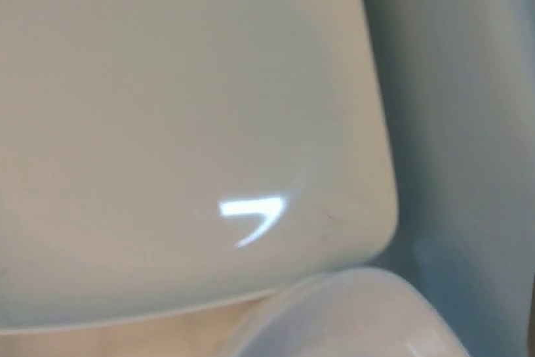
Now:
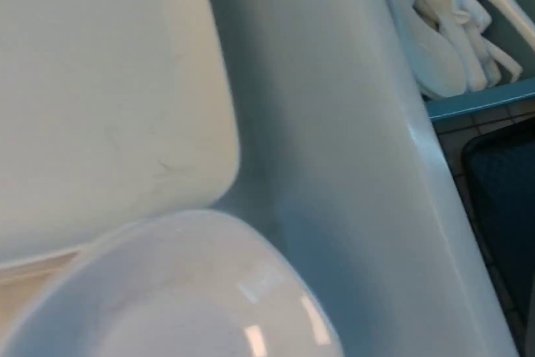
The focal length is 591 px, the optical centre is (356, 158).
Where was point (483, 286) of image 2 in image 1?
out of view
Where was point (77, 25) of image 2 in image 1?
[263, 84]
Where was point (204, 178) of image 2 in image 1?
[367, 231]
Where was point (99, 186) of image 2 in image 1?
[279, 234]
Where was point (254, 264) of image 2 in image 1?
[416, 322]
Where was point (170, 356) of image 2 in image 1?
out of view
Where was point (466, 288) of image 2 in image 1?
out of view
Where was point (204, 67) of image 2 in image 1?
[369, 125]
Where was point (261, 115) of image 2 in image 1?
[408, 161]
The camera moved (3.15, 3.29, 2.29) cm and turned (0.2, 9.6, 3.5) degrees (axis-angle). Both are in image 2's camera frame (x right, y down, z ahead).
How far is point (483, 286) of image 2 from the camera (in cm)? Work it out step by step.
In image 1: out of view, so can't triangulate
Estimated depth ≈ 29.8 cm
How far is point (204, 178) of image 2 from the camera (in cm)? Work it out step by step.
In image 1: (367, 231)
Lens distortion: small
Without the rotation = (367, 231) rotated by (-0.2, -9.6, -3.5) degrees = (272, 236)
Shift in x = 272 - 204 = 68 px
Pixels from centre = 272 - 356 = -84 px
Depth = (focal length × move right - pixels from centre × move ahead) / shift = (591 × 3.15 - (-84) × 2.29) / 68 = (1861.65 - (-192.36)) / 68 = 2054.01 / 68 = 30.2 cm
